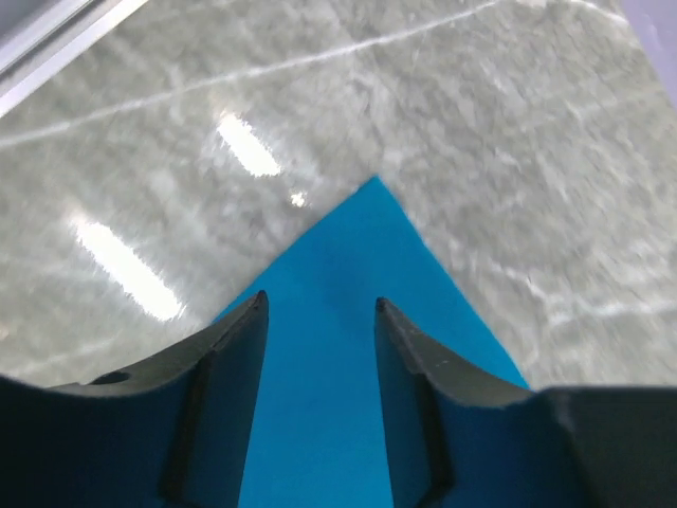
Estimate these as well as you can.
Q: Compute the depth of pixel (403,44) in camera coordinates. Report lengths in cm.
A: 25.1 cm.
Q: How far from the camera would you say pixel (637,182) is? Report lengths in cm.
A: 29.1 cm.
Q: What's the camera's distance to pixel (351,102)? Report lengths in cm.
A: 25.2 cm.
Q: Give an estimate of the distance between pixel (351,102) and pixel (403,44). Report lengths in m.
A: 0.047 m.
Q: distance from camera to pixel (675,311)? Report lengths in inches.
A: 12.4 in.
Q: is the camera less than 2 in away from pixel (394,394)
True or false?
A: False.
